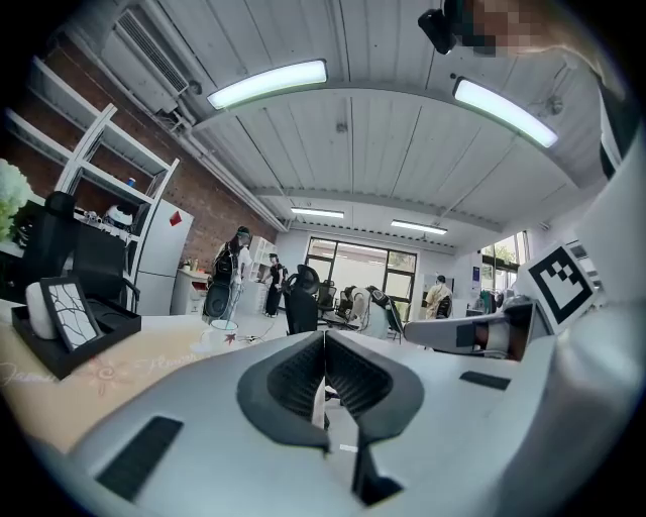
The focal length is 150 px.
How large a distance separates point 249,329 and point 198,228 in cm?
198.8

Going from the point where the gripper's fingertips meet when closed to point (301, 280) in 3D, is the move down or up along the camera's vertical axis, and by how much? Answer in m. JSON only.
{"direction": "down", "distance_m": 0.095}

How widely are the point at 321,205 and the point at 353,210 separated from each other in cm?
77.3

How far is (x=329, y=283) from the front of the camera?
4.314m

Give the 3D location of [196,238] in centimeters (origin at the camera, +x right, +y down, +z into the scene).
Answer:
(-220.7, -33.6, 221.1)

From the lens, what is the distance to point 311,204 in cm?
355.5

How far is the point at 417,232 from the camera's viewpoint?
11.949ft

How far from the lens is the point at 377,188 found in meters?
2.468

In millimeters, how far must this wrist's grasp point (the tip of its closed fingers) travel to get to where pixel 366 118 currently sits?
2057

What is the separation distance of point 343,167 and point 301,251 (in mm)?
2884

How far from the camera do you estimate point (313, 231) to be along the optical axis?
4.619 m

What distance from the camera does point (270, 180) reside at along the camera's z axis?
9.328 ft

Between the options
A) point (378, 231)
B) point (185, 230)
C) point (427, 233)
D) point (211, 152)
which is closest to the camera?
point (185, 230)

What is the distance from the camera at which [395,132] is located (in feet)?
4.520

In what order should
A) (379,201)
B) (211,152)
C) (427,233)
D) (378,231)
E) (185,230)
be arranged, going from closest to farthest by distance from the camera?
(185,230) < (211,152) < (379,201) < (427,233) < (378,231)

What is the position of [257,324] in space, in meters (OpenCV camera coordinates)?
(-1.253, 1.297, 2.689)

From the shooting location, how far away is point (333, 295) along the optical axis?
4131 millimetres

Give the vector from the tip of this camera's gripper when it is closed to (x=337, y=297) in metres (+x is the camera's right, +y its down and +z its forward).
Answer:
(0.434, 1.104, 4.251)

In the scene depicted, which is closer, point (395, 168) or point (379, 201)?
point (395, 168)

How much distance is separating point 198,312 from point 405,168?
3755mm

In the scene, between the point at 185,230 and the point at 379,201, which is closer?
the point at 185,230

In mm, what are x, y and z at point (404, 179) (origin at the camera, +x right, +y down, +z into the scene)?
(1285, -1241, 2074)

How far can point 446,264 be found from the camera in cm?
382.8

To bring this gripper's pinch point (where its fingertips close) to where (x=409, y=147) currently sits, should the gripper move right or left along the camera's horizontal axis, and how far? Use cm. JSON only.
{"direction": "right", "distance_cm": 108.3}

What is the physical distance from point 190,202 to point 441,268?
6.124 meters

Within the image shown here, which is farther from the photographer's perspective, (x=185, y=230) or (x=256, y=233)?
(x=256, y=233)

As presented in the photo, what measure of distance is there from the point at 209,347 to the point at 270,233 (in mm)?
4514
